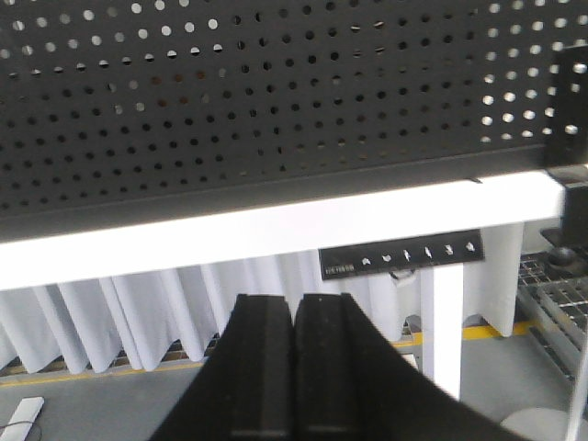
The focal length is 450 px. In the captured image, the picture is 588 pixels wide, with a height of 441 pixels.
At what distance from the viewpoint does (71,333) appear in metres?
1.295

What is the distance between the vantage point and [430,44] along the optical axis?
12.52 inches

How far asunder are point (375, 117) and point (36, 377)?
1.447 metres

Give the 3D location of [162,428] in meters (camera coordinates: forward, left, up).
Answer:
(0.067, 0.019, -0.033)

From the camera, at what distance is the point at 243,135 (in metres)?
0.343

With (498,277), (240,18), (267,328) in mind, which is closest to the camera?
(267,328)

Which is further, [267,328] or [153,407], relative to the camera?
[153,407]

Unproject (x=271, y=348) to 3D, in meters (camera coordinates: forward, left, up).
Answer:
(0.090, 0.004, -0.028)

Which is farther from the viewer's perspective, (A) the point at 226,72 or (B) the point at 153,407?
(B) the point at 153,407

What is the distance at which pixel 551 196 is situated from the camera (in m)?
0.346

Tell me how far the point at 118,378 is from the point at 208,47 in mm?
1292

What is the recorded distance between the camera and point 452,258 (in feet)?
1.180

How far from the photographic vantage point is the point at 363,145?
0.350 metres

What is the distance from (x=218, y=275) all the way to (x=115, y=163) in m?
0.892

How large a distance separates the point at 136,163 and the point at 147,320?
1030 mm

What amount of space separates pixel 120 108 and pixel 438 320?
0.597m

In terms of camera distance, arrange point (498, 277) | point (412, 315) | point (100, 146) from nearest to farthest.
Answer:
point (100, 146) < point (498, 277) < point (412, 315)

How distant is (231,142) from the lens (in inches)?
13.58

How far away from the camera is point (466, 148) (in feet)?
1.167

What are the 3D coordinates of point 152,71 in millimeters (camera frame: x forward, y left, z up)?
(318, 98, 94)

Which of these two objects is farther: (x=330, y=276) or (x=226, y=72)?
(x=330, y=276)

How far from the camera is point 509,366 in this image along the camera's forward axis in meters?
1.228

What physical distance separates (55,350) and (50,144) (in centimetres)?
127.8
